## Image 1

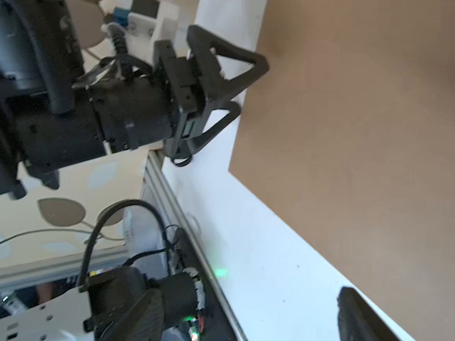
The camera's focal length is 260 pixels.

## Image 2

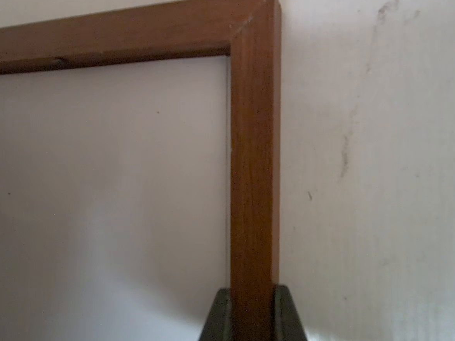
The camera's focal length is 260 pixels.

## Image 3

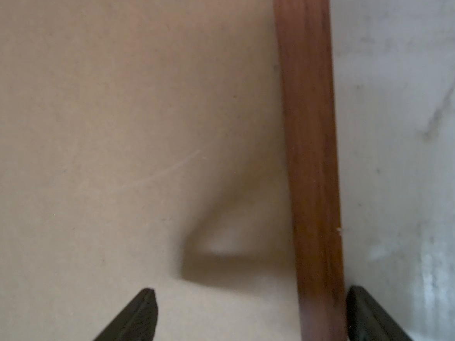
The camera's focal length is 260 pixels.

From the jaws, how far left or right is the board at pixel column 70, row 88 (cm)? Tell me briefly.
From here, 7.6 centimetres left.
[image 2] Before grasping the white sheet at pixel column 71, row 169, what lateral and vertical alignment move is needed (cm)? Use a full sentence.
Move 8.2 centimetres left and 2.7 centimetres up to align with the white sheet at pixel column 71, row 169.
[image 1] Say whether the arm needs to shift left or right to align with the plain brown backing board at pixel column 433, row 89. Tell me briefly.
Right!
